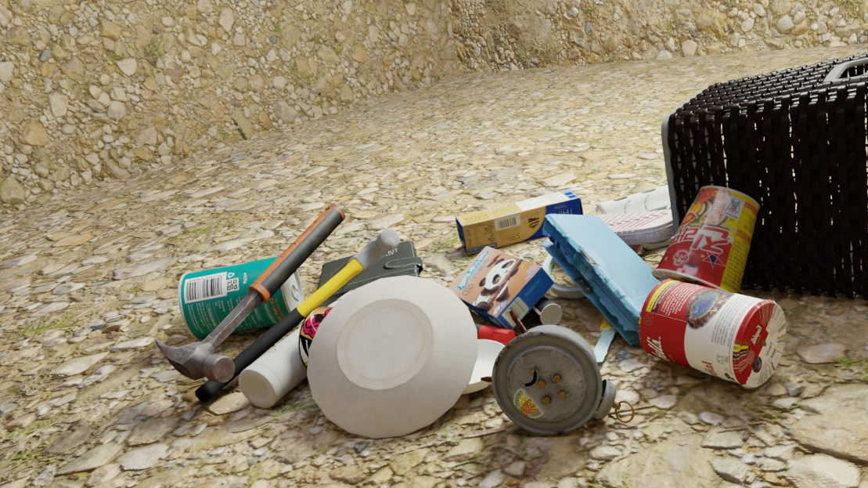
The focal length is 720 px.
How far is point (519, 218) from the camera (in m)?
1.173
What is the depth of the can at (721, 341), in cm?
72.6
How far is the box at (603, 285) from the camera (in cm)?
89.1
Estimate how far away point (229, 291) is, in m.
0.979
